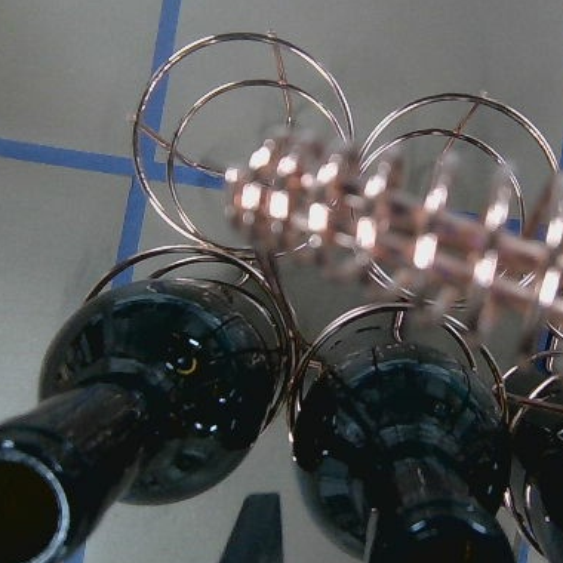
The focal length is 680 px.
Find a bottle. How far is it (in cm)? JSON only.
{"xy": [159, 374], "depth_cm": 18.9}
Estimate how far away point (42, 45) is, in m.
0.377
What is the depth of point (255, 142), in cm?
38.0
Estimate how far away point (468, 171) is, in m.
0.385
